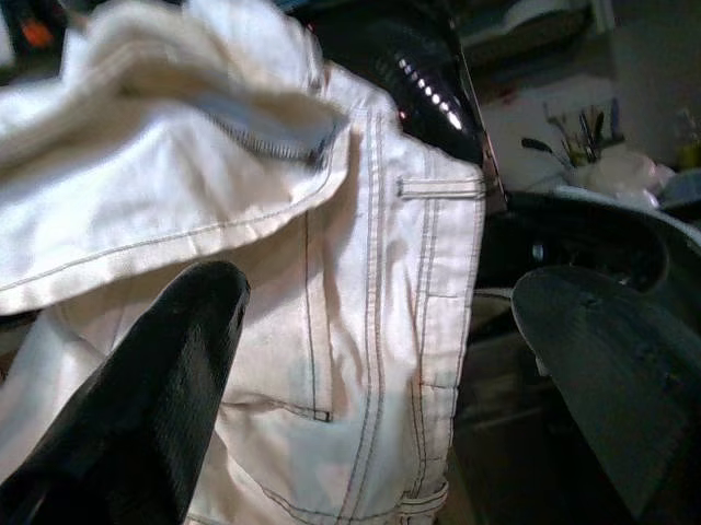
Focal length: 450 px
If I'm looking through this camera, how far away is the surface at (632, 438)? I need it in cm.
approximately 7.0 cm
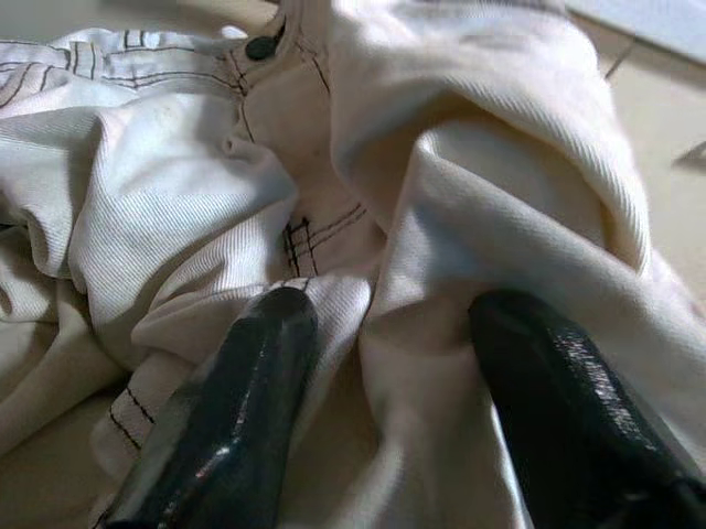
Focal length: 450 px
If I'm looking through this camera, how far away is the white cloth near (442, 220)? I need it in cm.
approximately 9.5 cm
